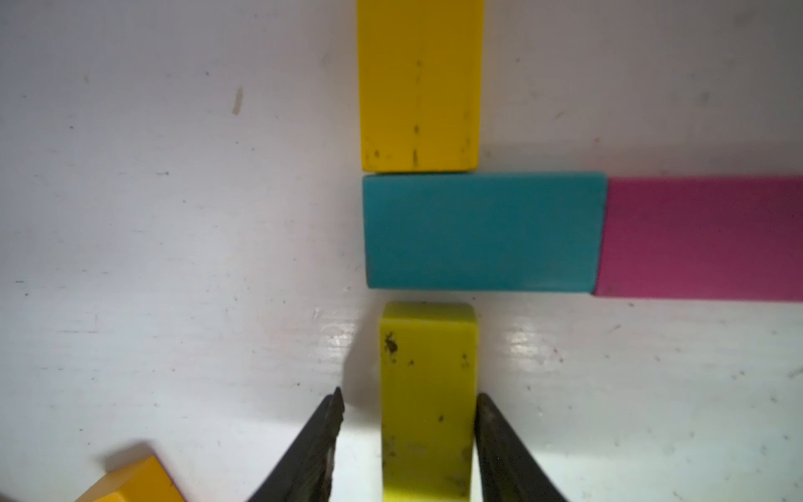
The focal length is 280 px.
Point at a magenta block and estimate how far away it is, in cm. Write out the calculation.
Location: (703, 236)
Endpoints: (698, 177), (698, 299)
Size in the image = 299 − 177 = 122 px
Physical size ≈ 2.9 cm
Depth = focal length × physical size ÷ size in the image = 280 × 2.9 ÷ 122 = 6.7 cm
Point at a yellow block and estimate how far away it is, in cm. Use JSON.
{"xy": [419, 87], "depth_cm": 6.9}
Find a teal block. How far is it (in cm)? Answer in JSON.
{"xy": [482, 230], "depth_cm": 7.3}
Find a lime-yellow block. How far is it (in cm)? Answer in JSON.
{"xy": [427, 309], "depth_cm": 8.7}
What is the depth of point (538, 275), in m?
0.07
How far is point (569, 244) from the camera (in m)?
0.07
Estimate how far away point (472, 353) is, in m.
0.08
